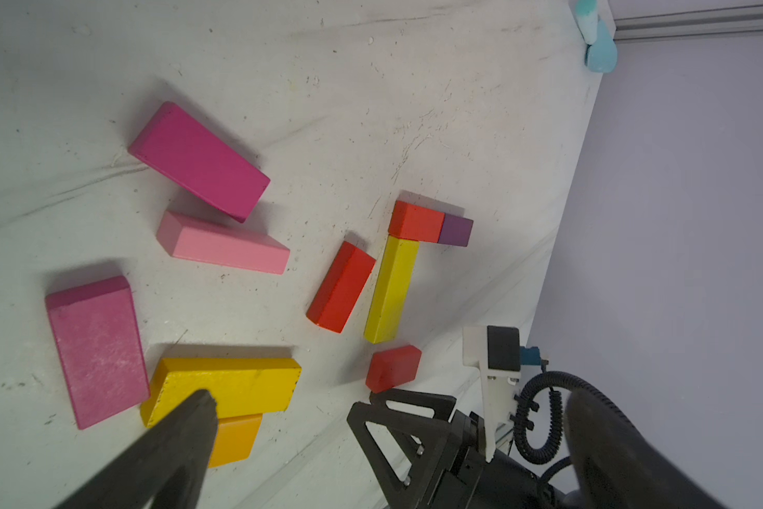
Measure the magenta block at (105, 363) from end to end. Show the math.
Real size: about 6.1 cm
Edges: (85, 285), (118, 412)
Size in pixels = sqrt((118 - 85)^2 + (412 - 285)^2) = 131 px
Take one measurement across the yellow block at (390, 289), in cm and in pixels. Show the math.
Real size: about 8.9 cm
Edges: (378, 342), (403, 239)
Size in pixels = sqrt((403 - 378)^2 + (342 - 239)^2) = 106 px
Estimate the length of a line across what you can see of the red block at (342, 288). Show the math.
Real size: about 3.1 cm
Edges: (324, 279), (358, 297)
Size in pixels = sqrt((358 - 324)^2 + (297 - 279)^2) = 38 px
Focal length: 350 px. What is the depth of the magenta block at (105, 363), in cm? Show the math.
Distance from the camera = focal length * real size / size in pixels = 350 * 6.1 / 131 = 16.3 cm
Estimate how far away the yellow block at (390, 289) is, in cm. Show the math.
Distance from the camera = focal length * real size / size in pixels = 350 * 8.9 / 106 = 29.4 cm
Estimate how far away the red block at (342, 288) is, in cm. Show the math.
Distance from the camera = focal length * real size / size in pixels = 350 * 3.1 / 38 = 28.6 cm
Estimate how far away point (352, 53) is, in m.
0.24
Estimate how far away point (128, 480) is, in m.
0.07
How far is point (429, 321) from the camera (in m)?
0.39
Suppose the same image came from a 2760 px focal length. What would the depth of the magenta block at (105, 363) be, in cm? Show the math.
Distance from the camera = focal length * real size / size in pixels = 2760 * 6.1 / 131 = 128.5 cm
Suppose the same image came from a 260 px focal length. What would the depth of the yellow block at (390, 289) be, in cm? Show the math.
Distance from the camera = focal length * real size / size in pixels = 260 * 8.9 / 106 = 21.8 cm
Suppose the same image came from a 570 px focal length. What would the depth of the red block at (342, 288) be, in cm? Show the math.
Distance from the camera = focal length * real size / size in pixels = 570 * 3.1 / 38 = 46.5 cm
